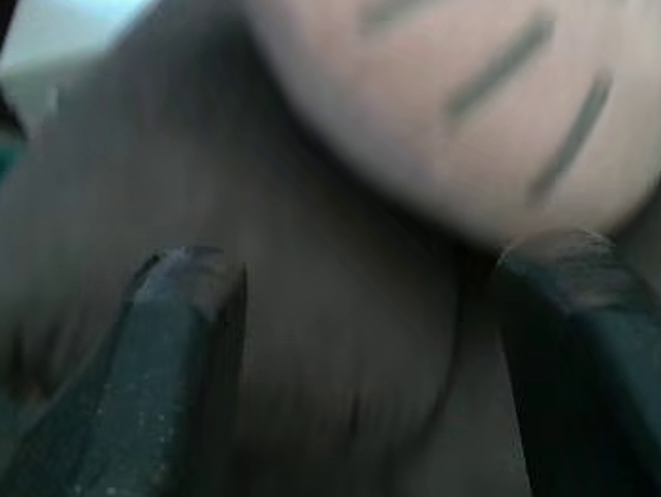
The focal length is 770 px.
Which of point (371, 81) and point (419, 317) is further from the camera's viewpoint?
point (419, 317)

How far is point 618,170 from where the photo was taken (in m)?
0.36

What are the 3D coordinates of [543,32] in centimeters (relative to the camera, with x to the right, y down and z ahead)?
(9.4, -9.6, 33.5)

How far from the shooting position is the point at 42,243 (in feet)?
1.25

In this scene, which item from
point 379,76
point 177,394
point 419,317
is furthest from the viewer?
point 419,317

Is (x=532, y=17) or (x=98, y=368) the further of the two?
(x=532, y=17)

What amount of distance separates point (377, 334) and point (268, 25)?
161mm

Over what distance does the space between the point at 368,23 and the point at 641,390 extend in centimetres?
27.6

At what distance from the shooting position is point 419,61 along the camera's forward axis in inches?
12.55

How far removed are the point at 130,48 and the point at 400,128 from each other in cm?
26.3

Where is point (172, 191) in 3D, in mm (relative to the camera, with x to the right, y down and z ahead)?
(-82, -30, 395)

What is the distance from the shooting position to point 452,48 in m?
0.32

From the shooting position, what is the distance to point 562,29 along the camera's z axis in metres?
0.34

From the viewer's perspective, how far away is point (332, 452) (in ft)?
1.27

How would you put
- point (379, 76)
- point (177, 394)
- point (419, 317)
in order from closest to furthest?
point (177, 394)
point (379, 76)
point (419, 317)

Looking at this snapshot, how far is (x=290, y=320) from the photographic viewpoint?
371 mm

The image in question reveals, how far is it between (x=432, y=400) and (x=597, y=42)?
0.20m

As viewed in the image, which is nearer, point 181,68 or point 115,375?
point 115,375

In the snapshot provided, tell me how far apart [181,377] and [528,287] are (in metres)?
0.04

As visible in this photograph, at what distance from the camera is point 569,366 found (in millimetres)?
76

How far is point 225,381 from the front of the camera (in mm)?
83

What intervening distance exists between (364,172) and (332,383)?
0.10 metres

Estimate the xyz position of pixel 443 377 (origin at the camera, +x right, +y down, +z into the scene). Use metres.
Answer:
(0.063, 0.071, 0.427)
